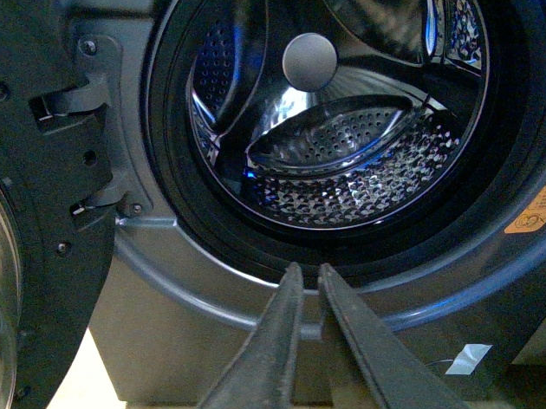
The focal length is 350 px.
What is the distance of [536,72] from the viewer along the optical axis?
0.290 m

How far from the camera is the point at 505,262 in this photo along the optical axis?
15.11 inches

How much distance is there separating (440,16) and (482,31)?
38.0cm

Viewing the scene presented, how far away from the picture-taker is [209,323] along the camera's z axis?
1.401 feet

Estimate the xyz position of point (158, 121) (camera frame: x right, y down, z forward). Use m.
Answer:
(-0.096, -0.069, 0.291)

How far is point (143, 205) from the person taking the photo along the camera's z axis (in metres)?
0.337

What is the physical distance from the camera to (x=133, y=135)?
0.295 meters

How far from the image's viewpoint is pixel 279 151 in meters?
0.787

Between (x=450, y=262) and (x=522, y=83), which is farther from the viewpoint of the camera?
(x=450, y=262)

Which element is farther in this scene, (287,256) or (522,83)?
(287,256)

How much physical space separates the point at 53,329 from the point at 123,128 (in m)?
0.170

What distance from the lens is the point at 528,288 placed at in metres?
0.400

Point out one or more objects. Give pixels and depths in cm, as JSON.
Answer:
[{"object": "drum", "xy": [342, 163], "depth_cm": 76.8}, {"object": "open door", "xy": [39, 215], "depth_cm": 23.1}]

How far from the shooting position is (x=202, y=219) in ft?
1.158

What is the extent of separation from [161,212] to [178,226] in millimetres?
22

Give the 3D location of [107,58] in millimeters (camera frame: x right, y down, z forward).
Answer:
(-124, -109, 259)

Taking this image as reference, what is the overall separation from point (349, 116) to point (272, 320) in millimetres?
757
